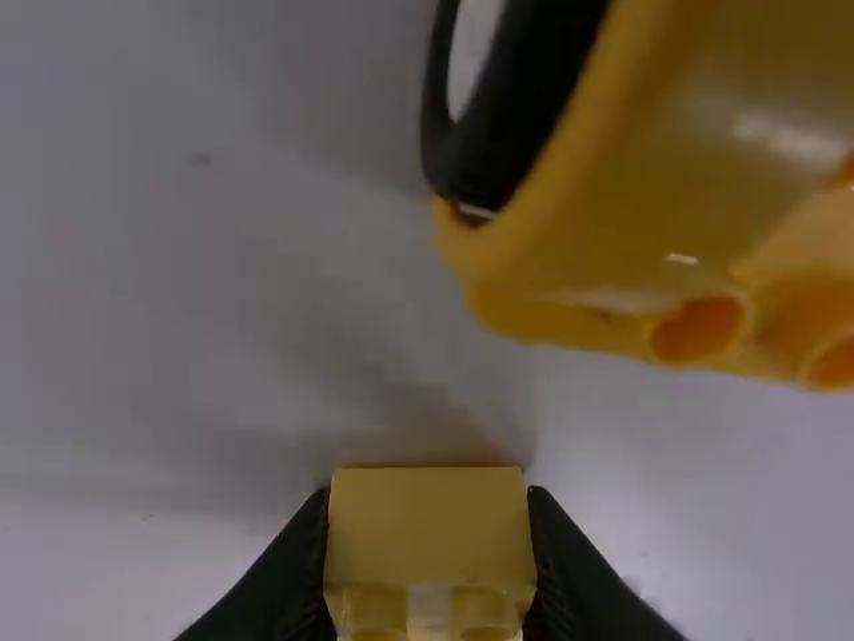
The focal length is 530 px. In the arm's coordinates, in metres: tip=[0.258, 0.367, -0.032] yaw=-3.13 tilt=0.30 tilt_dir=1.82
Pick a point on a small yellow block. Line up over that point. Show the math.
Small yellow block: pixel (427, 522)
Going straight down, the gripper lands at: (432, 518)
Offset right in the picture: about -0.001 m
Offset up in the picture: about 0.014 m
Picture right, in the arm's axes = (cos(yaw), sin(yaw)) = (cos(-3.13), sin(-3.13)) = (-1.000, -0.012)
Picture up, in the arm's axes = (-sin(yaw), cos(yaw)) = (0.012, -1.000)
Move = offset right * picture right + offset up * picture up = -0.001 * (-1.000, -0.012) + 0.014 * (0.012, -1.000) = (0.001, -0.014) m
New position = tip + move = (0.258, 0.367) + (0.001, -0.014) = (0.259, 0.353) m
Distance to move = sqrt(0.001^2 + (-0.014)^2) = 0.014 m
Lined up before the move (within 0.02 m)? 0.014 < 0.02, so yes
